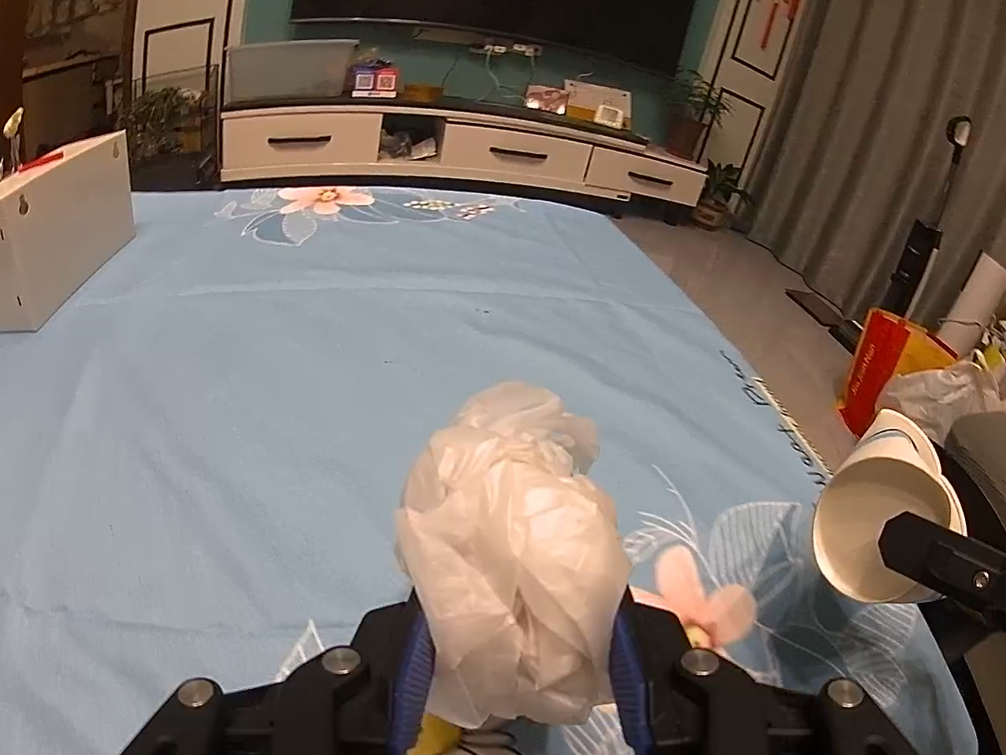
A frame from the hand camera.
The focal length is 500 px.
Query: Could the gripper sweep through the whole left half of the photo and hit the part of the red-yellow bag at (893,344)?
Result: no
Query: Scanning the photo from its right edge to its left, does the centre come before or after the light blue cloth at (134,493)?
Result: before
